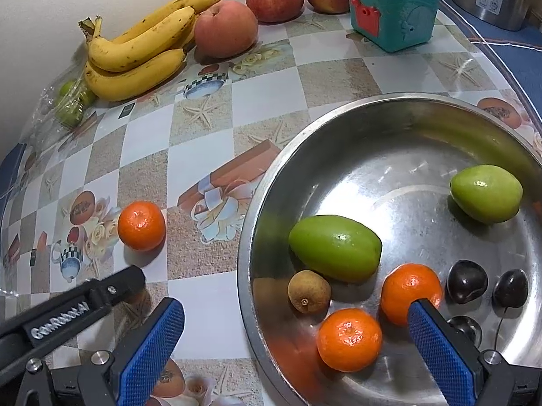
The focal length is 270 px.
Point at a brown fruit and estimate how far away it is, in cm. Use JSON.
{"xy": [308, 291], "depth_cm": 14.9}
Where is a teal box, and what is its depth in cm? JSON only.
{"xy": [396, 19], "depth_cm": 18.3}
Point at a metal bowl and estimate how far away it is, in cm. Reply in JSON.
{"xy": [377, 162], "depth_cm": 18.9}
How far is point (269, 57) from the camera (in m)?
0.25
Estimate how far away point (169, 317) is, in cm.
9.5
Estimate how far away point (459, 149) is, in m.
0.17
